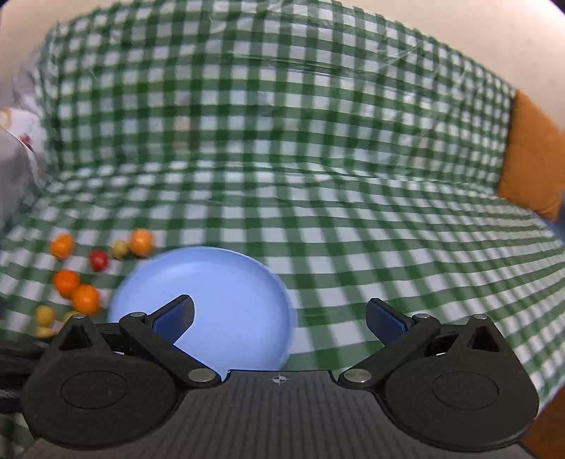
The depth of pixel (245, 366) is 10 inches.
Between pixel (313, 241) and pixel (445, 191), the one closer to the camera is pixel (313, 241).
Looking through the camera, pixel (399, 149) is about 24 inches away.
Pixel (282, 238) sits 16 inches from the camera.
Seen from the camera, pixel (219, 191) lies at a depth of 19 inches.
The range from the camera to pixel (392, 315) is 4 inches.
